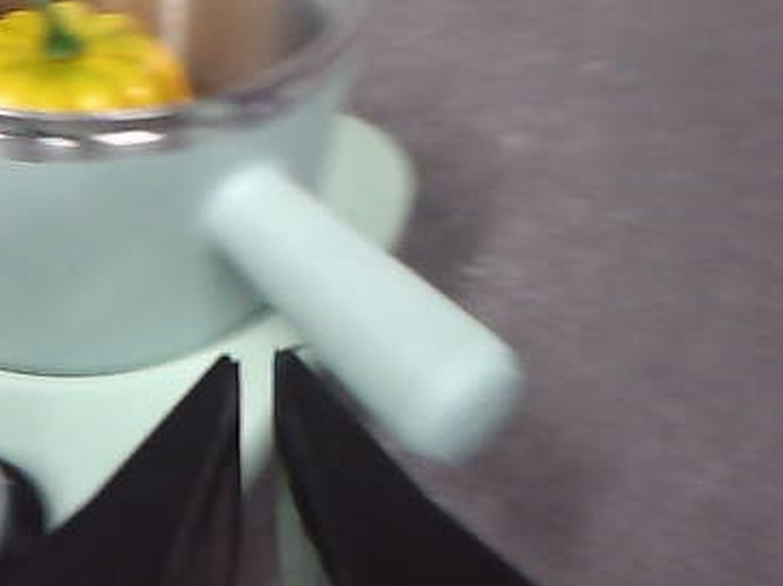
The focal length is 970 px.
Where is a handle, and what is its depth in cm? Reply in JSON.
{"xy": [412, 355], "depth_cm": 20.7}
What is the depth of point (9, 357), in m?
0.275
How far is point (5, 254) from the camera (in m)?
0.249
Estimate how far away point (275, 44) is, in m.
0.315
